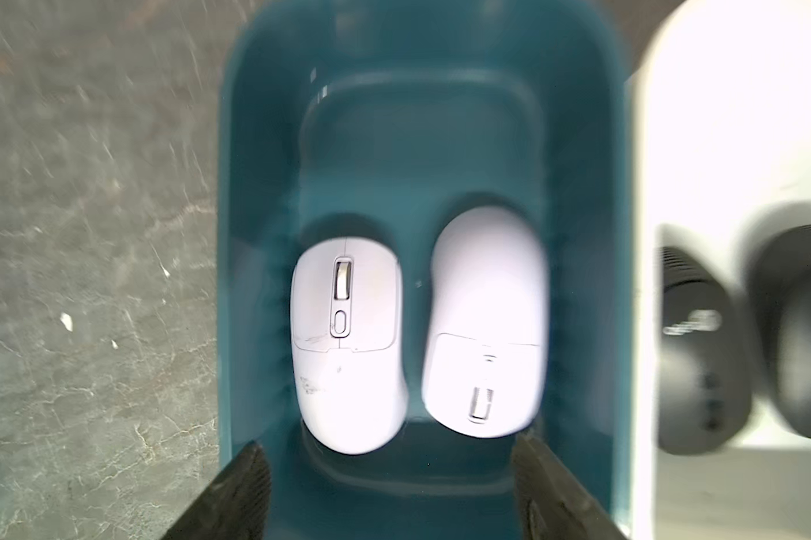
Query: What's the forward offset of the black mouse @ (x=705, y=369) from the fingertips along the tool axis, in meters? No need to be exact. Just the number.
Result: 0.07
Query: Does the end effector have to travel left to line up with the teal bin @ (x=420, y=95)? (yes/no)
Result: no
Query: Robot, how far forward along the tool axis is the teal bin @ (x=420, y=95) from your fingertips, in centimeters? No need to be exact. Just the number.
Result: 17
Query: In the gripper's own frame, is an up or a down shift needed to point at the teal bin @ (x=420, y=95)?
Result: up
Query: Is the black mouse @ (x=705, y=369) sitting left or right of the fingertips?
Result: right
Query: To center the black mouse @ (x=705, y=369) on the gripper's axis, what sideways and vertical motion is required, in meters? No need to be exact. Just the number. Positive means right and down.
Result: (0.15, 0.04)
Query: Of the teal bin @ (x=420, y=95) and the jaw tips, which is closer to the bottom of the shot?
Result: the jaw tips
